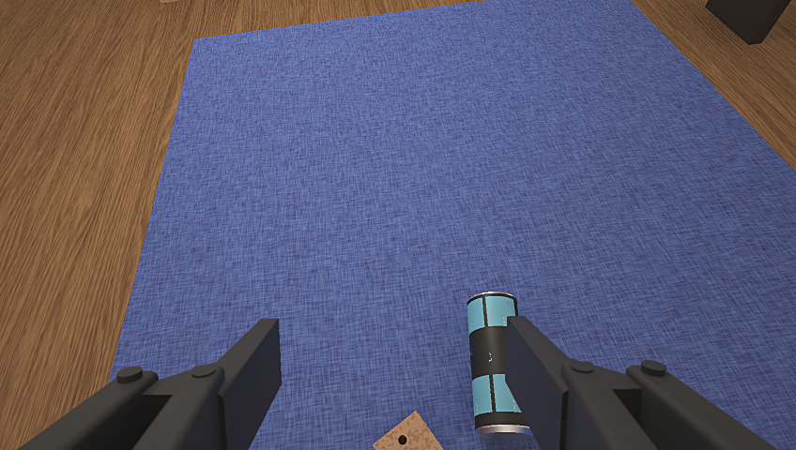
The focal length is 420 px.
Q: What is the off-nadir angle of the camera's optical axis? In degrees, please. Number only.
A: 36
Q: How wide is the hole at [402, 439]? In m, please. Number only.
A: 0.008
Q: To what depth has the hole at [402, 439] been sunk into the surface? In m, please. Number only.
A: 0.013
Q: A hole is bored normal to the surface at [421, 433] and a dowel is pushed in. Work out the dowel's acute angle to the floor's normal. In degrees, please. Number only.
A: 0
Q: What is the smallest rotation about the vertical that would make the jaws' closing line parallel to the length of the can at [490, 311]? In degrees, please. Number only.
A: 87
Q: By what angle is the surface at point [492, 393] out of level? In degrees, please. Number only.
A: 27
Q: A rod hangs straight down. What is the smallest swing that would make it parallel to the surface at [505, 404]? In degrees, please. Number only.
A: 87
